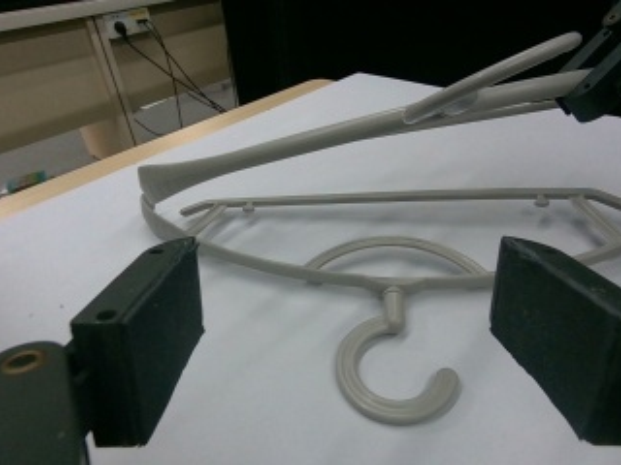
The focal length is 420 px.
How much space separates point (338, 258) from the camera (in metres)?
0.310

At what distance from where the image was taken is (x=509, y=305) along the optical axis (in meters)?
0.095

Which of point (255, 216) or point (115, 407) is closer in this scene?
point (115, 407)

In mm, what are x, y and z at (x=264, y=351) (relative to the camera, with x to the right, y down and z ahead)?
(-27, 70, 246)

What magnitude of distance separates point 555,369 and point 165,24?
5.866ft

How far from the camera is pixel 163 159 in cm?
46.8

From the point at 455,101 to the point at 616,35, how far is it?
98 mm

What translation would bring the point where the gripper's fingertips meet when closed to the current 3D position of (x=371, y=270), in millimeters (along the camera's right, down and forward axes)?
(32, 19, 184)

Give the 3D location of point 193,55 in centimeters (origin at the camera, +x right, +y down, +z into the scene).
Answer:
(-46.9, -71.1, 168.3)

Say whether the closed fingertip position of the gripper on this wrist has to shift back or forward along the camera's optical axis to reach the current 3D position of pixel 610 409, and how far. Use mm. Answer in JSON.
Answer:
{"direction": "back", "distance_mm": 44}

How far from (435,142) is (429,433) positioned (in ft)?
1.079

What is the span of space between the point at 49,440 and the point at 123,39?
1.726 meters

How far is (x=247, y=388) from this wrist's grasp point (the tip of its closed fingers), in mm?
144

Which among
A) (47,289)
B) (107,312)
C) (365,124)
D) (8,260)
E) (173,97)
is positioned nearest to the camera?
(107,312)

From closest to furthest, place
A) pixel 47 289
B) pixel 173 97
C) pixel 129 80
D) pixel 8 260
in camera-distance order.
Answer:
pixel 47 289
pixel 8 260
pixel 129 80
pixel 173 97

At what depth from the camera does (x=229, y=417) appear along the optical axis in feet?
0.701

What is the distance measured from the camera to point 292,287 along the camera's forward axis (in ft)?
0.945

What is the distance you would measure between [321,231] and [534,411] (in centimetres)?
19.1

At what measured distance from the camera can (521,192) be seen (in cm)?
32.4

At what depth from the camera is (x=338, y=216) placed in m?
0.355

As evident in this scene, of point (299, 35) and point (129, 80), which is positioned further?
point (129, 80)

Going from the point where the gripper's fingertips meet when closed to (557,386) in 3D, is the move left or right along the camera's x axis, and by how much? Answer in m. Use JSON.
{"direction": "right", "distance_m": 0.037}

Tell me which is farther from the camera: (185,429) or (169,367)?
(185,429)

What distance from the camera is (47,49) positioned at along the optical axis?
1.363 metres

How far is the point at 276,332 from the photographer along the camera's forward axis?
0.257 meters

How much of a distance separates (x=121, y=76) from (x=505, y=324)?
172.8 cm

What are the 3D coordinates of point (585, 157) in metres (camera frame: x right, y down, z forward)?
(0.265, -0.072, 0.401)
